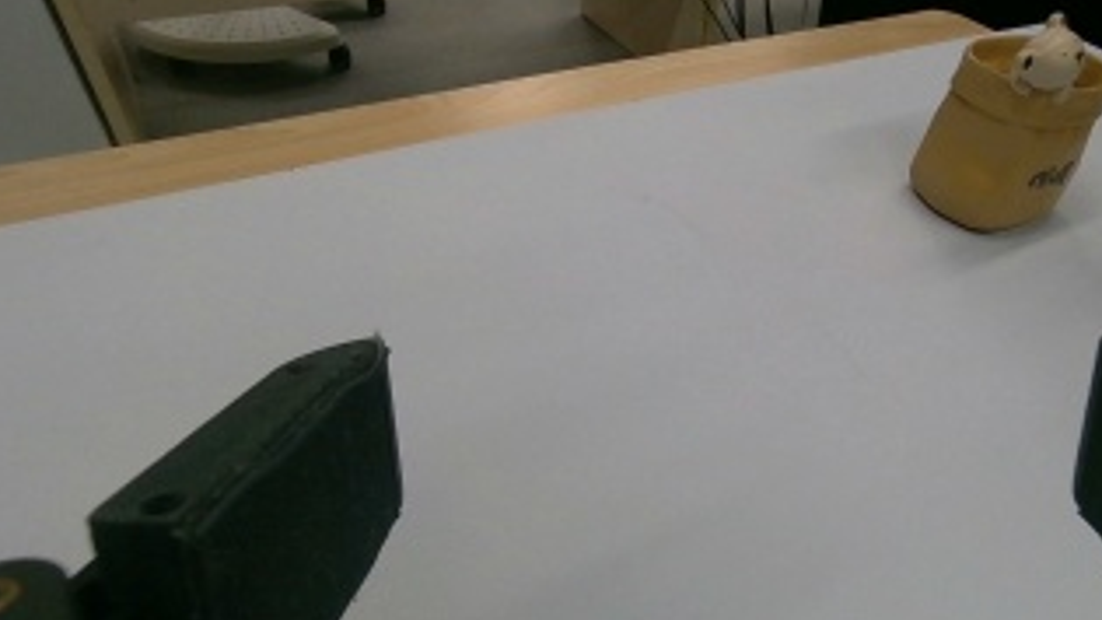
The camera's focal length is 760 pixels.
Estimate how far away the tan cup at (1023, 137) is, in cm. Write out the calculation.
True size: about 7.2 cm
Opposite edges: (945, 100), (1078, 163)
Apparent size = sqrt((1078 - 945)^2 + (163 - 100)^2) = 147 px
Depth = focal length * true size / apparent size = 760 * 7.2 / 147 = 37.2 cm
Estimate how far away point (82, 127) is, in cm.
121.4
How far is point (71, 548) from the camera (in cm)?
22.4
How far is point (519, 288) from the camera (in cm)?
32.9
